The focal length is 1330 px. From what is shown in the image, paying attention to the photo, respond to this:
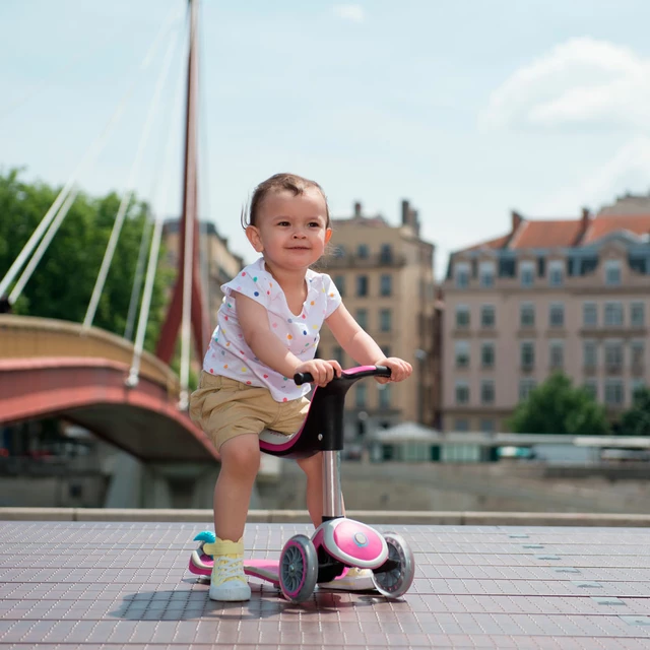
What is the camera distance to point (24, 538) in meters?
5.99

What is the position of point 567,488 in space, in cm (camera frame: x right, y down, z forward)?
(750, 505, 4119)

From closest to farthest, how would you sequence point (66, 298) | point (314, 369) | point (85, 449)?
point (314, 369)
point (66, 298)
point (85, 449)

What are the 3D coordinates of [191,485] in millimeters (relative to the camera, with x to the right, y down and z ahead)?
(-4118, 4964, 41000)

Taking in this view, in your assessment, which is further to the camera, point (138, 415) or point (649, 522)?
point (138, 415)

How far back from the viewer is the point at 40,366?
20.6 m

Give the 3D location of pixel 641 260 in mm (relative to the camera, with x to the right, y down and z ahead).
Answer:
(15853, -3232, 66625)

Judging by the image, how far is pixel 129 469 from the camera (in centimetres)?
4181

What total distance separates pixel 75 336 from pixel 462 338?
157 ft

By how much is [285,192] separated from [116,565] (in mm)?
1618

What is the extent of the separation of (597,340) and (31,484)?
3358cm

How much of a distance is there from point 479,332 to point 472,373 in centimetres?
216

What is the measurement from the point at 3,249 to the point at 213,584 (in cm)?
4086

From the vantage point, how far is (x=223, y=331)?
4797mm

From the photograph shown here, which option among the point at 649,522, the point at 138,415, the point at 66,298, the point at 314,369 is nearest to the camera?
the point at 314,369

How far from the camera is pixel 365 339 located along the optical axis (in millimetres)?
4973

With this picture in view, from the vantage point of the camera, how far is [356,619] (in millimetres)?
4113

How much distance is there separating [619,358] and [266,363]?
210ft

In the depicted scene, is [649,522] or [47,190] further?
[47,190]

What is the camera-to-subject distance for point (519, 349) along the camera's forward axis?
68.9m

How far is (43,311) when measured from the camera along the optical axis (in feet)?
144

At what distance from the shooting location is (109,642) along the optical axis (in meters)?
3.67

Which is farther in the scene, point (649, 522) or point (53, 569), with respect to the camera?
point (649, 522)
